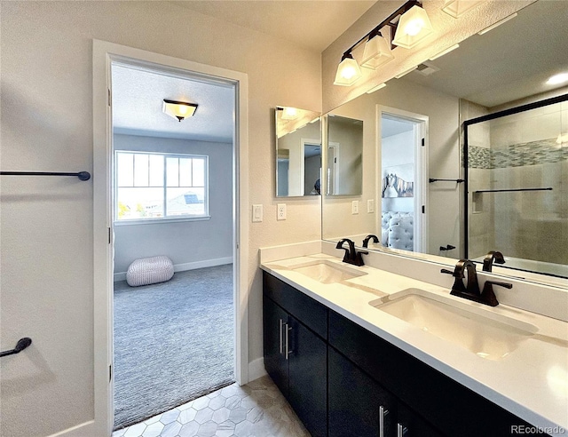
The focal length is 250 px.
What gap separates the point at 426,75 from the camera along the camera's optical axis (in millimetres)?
1332

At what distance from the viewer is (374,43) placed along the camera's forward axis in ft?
4.67

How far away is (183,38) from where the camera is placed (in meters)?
1.51

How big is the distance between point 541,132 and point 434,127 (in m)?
0.45

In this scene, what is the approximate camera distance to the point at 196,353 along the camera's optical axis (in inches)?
83.5

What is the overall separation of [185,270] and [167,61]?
3.91m

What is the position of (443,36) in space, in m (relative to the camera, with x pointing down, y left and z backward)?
(-0.88, -0.77, -1.22)

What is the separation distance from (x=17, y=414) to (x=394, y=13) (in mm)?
2716

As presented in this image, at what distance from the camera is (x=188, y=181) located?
479 cm

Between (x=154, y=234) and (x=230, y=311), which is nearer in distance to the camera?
(x=230, y=311)

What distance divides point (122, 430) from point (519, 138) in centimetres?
245

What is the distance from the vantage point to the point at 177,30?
1499 millimetres

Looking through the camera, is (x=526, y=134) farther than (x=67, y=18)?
No

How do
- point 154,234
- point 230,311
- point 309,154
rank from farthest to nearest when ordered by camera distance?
1. point 154,234
2. point 230,311
3. point 309,154

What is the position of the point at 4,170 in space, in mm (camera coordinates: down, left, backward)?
(-225, 1300, -1166)

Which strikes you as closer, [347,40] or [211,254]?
[347,40]

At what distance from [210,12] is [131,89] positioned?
60.1 inches

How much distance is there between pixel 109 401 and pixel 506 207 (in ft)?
7.26

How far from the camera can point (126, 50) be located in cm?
137

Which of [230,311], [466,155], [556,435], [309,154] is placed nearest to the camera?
[556,435]

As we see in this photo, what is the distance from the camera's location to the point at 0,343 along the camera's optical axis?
118 centimetres

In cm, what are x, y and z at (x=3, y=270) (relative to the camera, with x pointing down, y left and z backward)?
(24, 131, -117)

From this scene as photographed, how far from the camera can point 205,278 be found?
423cm
